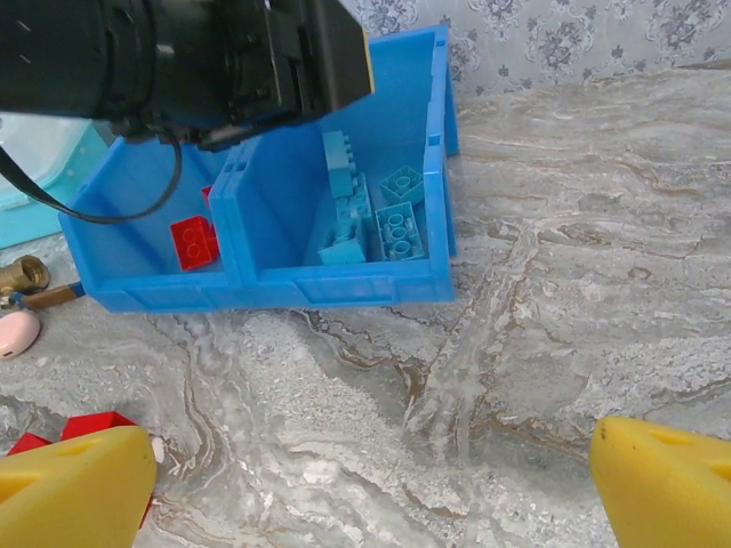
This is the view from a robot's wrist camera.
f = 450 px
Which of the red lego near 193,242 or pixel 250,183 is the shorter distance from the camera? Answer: pixel 250,183
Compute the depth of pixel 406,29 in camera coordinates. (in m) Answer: 0.480
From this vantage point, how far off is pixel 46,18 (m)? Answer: 0.143
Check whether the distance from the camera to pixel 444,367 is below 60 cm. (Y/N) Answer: Y
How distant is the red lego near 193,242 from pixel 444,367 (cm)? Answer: 26.9
